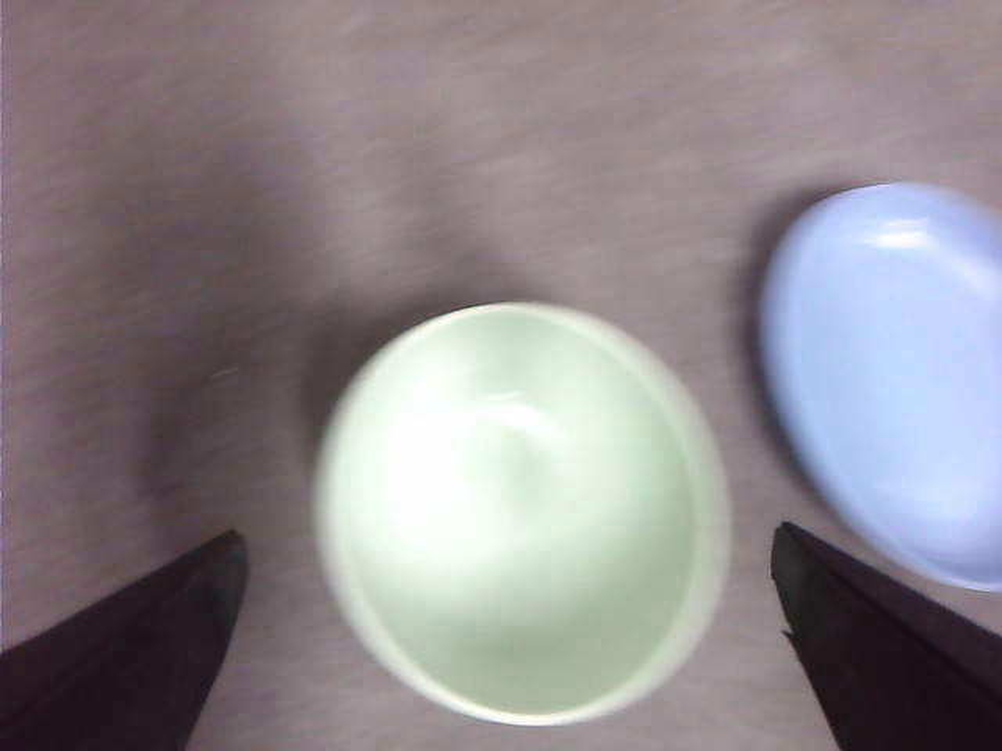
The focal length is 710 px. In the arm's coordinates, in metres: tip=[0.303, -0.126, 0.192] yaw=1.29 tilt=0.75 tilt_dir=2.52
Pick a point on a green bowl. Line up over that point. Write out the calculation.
Green bowl: pixel (523, 528)
Where the gripper would land: (400, 590)
Gap right in the image ≈ 0.050 m
Gap up in the image ≈ 0.025 m
Image right, in the arm's axes = (cos(yaw), sin(yaw)) = (cos(1.29), sin(1.29)) = (0.277, 0.961)
Image up, in the arm's axes = (-sin(yaw), cos(yaw)) = (-0.961, 0.277)
Move = gap right × image right + gap up × image up = 0.050 × (0.277, 0.961) + 0.025 × (-0.961, 0.277) = (-0.010, 0.055) m
New position = tip + move = (0.303, -0.126) + (-0.010, 0.055) = (0.293, -0.071) m
Distance to move = √((-0.010)² + 0.055²) = 0.056 m
Lined up before the move (within 0.02 m)? 0.056 ≥ 0.02, so no
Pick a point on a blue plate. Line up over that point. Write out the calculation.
Blue plate: pixel (882, 304)
Where the gripper would land: (400, 590)
Gap right in the image ≈ 0.244 m
Gap up in the image ≈ 0.144 m
Image right, in the arm's axes = (cos(yaw), sin(yaw)) = (cos(1.29), sin(1.29)) = (0.277, 0.961)
Image up, in the arm's axes = (-sin(yaw), cos(yaw)) = (-0.961, 0.277)
Move = gap right × image right + gap up × image up = 0.244 × (0.277, 0.961) + 0.144 × (-0.961, 0.277) = (-0.071, 0.274) m
New position = tip + move = (0.303, -0.126) + (-0.071, 0.274) = (0.232, 0.148) m
Distance to move = √((-0.071)² + 0.274²) = 0.283 m
Lined up before the move (within 0.02 m)? 0.283 ≥ 0.02, so no
